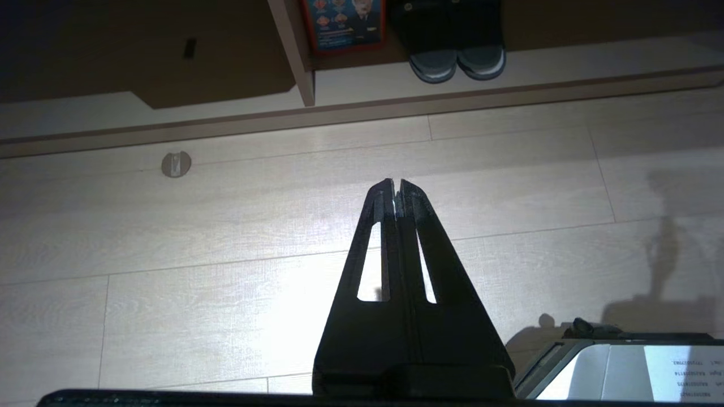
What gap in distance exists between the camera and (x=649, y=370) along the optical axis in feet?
1.213

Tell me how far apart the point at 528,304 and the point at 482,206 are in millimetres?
186

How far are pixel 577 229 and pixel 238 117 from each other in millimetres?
644

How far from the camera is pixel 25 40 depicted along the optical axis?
0.701 meters

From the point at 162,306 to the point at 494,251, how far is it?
0.593 meters

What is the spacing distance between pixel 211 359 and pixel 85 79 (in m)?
0.564

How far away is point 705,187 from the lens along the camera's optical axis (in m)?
0.669

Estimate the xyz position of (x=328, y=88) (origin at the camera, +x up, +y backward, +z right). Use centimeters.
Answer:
(21.7, -65.7, -6.0)

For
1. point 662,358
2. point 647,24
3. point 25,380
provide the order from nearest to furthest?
point 662,358, point 25,380, point 647,24

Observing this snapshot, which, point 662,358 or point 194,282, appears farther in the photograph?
point 194,282

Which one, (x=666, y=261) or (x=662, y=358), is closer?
(x=662, y=358)

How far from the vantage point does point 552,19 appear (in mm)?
678

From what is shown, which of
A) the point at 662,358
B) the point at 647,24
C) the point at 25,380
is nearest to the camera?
the point at 662,358

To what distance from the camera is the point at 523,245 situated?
652 millimetres

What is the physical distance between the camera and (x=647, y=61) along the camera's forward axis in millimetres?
650

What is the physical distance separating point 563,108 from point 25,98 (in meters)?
1.018

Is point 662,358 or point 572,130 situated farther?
point 572,130

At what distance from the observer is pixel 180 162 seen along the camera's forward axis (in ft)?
2.333

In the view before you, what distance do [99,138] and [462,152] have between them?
0.680 m

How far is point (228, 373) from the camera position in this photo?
1.996 ft

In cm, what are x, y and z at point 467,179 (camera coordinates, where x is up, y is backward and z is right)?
(5.6, -68.6, 19.6)

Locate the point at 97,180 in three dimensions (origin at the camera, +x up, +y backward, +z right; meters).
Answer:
(0.057, -0.708, -0.514)

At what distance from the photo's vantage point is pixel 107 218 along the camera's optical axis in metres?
0.689
